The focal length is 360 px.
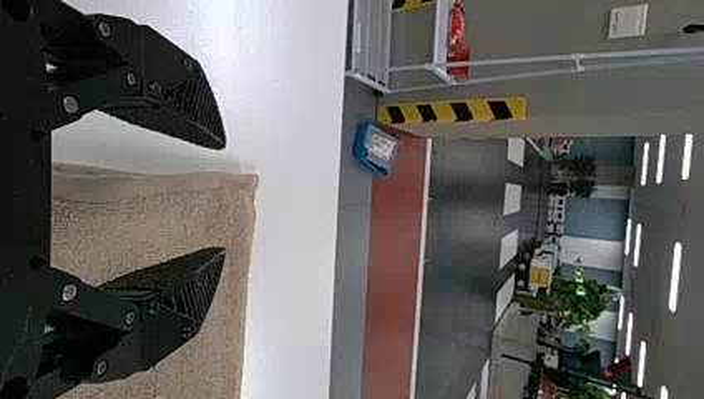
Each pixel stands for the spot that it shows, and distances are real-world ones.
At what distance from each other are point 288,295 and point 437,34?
1.509 m

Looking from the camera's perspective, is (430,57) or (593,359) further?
(593,359)

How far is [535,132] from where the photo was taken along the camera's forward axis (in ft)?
6.880

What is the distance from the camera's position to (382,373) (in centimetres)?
243.3

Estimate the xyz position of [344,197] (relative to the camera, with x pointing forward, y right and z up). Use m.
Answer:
(1.897, -0.040, 0.005)

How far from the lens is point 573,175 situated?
12.289m

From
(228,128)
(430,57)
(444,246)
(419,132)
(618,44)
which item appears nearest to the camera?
(228,128)

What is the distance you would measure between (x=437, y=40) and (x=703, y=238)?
249.51 inches

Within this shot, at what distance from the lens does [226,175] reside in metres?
0.269

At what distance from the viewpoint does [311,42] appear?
356 mm

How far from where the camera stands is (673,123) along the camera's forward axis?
5.528 ft

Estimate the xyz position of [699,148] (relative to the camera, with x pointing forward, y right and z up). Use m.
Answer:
(5.808, 5.663, 0.800)

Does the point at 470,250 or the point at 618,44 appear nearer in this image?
the point at 618,44

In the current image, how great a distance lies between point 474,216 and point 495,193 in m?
1.204

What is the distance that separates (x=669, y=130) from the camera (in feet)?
6.102

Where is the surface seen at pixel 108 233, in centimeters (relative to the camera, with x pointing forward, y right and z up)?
(21.1, -14.4, -2.1)

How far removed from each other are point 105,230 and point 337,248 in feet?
5.500

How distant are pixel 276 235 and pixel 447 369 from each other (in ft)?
13.107

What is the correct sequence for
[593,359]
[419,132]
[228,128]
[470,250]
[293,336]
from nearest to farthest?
[228,128] < [293,336] < [419,132] < [470,250] < [593,359]

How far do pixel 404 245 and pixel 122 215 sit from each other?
2.470 metres

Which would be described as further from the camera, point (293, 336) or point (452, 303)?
point (452, 303)

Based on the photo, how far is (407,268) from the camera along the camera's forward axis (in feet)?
8.771

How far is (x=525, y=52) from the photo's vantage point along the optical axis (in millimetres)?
1668
